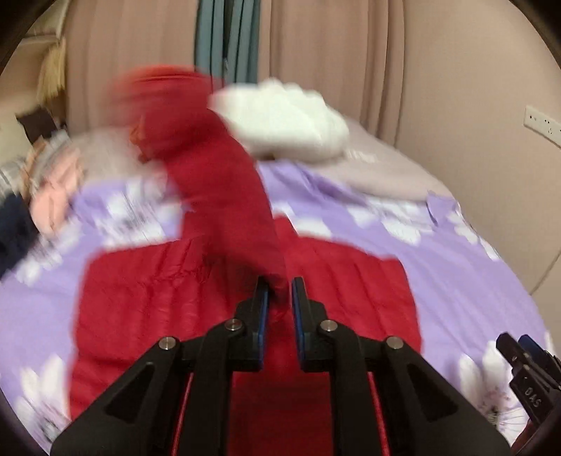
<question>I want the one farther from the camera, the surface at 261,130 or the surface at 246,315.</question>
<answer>The surface at 261,130.</answer>
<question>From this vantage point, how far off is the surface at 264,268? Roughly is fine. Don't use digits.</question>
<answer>Eleven centimetres.</answer>
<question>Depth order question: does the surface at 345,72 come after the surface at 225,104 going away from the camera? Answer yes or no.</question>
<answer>Yes.</answer>
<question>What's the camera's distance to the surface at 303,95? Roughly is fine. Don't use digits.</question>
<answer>Forty-eight centimetres.</answer>
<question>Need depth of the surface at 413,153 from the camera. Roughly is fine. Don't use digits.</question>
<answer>One hundred six centimetres.</answer>
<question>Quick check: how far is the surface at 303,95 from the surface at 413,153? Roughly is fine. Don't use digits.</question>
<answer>Ninety-four centimetres.</answer>
